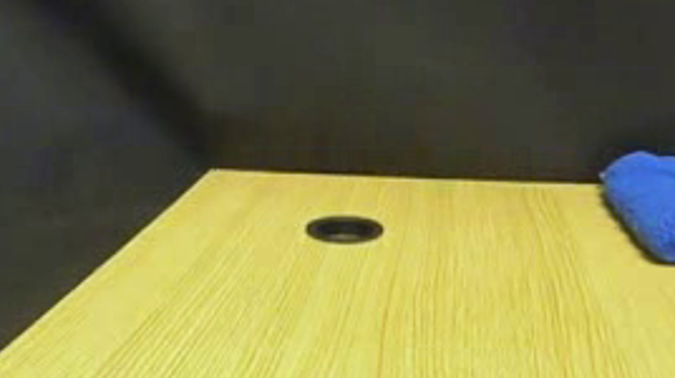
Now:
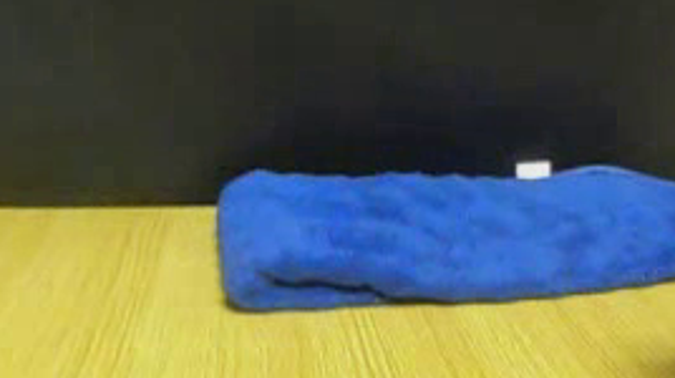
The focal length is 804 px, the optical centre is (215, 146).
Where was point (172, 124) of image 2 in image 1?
[564, 108]
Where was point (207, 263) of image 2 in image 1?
[611, 227]
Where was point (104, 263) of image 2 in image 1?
[521, 224]
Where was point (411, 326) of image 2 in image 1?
out of view
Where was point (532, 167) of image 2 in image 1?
out of view
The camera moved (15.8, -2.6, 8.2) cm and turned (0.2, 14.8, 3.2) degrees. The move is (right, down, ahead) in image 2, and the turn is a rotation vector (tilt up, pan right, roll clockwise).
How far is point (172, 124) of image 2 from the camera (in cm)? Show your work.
Match in image 1: (564, 108)
Lens distortion: too large to triangulate
Depth by eye: about 60.1 cm
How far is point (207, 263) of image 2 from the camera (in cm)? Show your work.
Match in image 1: (611, 227)
Lens distortion: too large to triangulate
Depth by eye: about 52.2 cm
